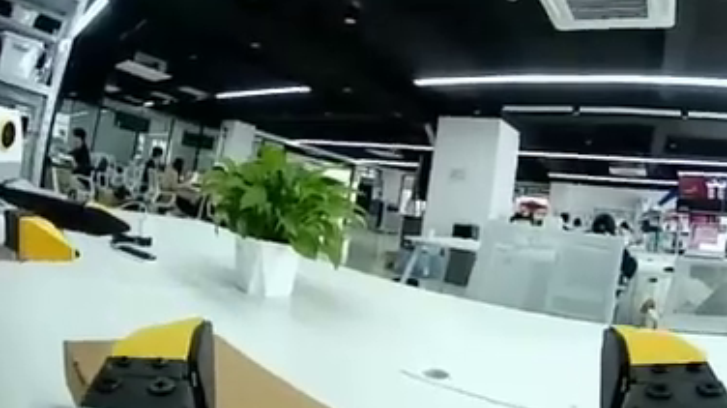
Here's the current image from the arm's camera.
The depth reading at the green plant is 31 inches.
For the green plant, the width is 7 inches.
